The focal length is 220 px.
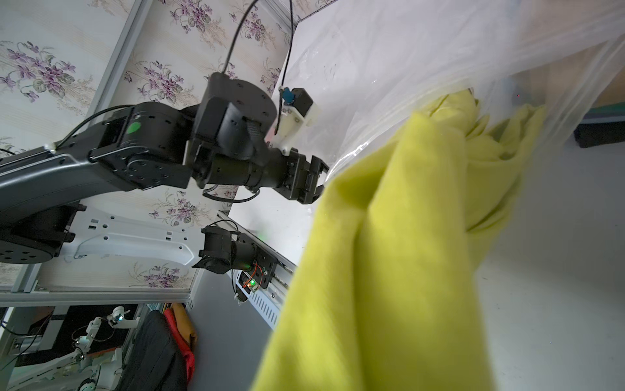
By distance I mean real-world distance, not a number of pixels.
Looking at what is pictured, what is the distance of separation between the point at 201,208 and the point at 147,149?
0.616m

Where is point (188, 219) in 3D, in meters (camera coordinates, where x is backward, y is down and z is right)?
(-0.753, 0.080, -0.434)

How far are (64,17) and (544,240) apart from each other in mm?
963

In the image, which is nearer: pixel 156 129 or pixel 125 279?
pixel 156 129

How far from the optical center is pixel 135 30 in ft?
1.848

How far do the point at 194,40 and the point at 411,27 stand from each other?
0.630m

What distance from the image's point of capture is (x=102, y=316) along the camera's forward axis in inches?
38.44

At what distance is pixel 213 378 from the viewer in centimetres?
55.4

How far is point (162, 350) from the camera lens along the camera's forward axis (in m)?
0.669

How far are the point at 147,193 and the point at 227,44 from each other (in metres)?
0.518

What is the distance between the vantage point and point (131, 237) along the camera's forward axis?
368 millimetres

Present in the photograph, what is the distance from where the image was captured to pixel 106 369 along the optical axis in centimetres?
98.7

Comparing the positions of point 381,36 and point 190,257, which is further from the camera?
point 381,36

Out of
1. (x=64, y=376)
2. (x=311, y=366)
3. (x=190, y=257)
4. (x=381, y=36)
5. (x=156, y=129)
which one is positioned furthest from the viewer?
(x=64, y=376)

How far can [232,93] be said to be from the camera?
8.76 inches

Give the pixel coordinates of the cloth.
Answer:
(406, 237)

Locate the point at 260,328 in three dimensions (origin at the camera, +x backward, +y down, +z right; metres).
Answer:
(-0.489, 0.280, -0.121)

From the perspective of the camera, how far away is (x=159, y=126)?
0.220 metres
